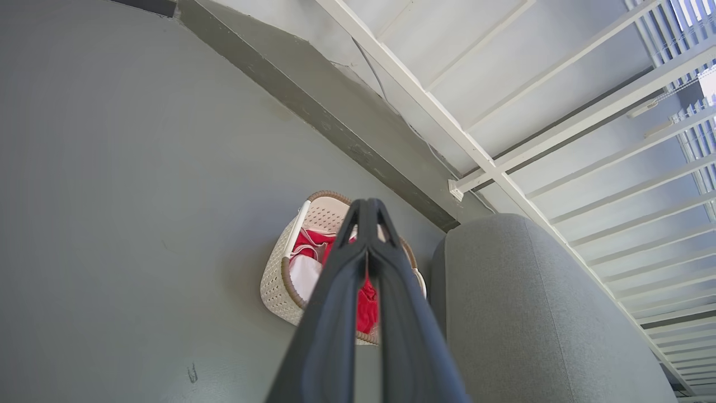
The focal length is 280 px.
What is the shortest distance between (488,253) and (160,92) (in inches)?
31.30

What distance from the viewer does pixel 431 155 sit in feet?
3.612

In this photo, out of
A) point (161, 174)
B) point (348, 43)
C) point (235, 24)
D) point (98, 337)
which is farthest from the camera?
point (348, 43)

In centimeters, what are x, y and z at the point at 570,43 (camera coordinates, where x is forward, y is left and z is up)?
(81.0, -65.7, 45.6)

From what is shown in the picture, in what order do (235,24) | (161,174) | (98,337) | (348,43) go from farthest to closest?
(348,43), (235,24), (161,174), (98,337)

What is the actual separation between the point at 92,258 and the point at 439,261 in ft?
2.373

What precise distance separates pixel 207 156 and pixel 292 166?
0.194 meters

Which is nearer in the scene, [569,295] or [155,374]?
[155,374]

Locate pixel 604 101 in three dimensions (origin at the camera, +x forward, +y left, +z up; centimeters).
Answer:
(76.2, -72.1, 26.4)

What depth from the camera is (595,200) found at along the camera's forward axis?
102.3cm

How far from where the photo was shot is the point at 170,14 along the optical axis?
627 mm

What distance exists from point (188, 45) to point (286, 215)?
0.469 m

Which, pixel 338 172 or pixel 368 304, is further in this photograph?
pixel 338 172

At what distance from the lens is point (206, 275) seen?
444mm

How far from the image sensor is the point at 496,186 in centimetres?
121.3

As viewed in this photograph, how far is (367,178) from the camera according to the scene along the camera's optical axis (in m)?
0.858

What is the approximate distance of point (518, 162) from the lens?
0.922 m

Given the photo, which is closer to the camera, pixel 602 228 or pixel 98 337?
pixel 98 337

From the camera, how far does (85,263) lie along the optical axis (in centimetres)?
34.9

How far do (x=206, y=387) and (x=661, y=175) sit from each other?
4.581ft

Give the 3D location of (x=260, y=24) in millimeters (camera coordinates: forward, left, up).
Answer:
(736, 262, 457)

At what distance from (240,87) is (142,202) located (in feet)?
1.259

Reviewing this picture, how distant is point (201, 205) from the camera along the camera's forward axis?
1.602 ft
